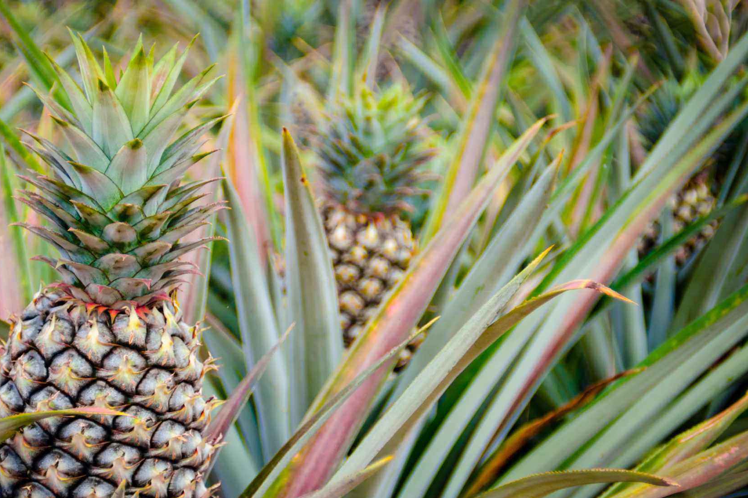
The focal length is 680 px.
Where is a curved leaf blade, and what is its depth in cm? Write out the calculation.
Position in the image: (307, 284)
Edge pixels: (285, 129), (298, 420)
Size in the image = sqrt((298 - 285)**2 + (420 - 129)**2) = 291 px
Physical size ~ 21.3 cm
Distance from the camera = focal length * physical size / size in the image = 680 * 21.3 / 291 = 49.8 cm
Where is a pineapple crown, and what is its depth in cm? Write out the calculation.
Position in the image: (121, 178)
Edge pixels: (113, 307), (141, 39)
Size in the image = sqrt((141 - 113)**2 + (307 - 39)**2) = 269 px
Physical size ~ 15.4 cm
Distance from the camera = focal length * physical size / size in the image = 680 * 15.4 / 269 = 38.9 cm
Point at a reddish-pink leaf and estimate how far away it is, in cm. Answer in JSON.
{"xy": [388, 336], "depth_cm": 46.4}
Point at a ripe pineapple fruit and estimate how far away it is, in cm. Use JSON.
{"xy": [106, 330], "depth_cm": 37.8}
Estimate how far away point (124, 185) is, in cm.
38.6
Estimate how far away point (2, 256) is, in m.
0.517
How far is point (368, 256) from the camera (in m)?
0.705
